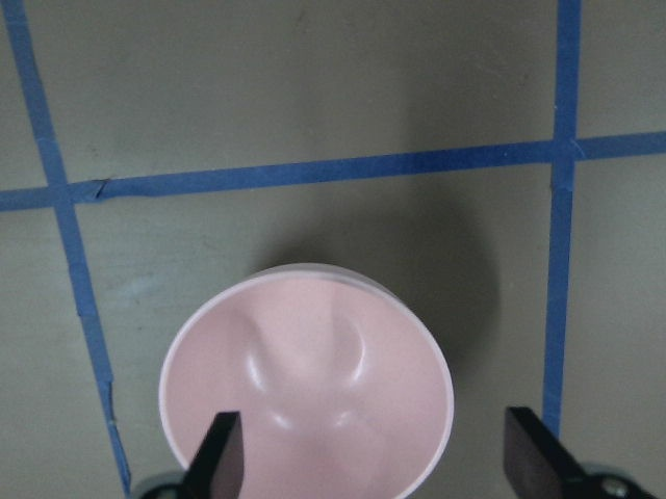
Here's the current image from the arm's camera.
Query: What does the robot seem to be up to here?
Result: Possibly reaching for a pink dish
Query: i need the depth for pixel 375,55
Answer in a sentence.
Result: Relative to the camera, pixel 375,55 sits at a depth of 20.7 centimetres.
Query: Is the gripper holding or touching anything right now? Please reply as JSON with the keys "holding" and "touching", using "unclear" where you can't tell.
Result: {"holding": null, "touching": "unclear"}
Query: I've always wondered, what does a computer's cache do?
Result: It keeps frequently used data close at hand so the computer can get to it faster.
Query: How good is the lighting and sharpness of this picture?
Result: The lighting is rather dim and the picture looks a little soft, with the dark gripper tips blurred.
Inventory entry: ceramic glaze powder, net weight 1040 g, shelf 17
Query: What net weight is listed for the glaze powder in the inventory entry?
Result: 1040 g
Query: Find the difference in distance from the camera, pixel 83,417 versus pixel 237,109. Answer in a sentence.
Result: Relative to pixel 237,109, pixel 83,417 is further back by 4.8 centimetres.
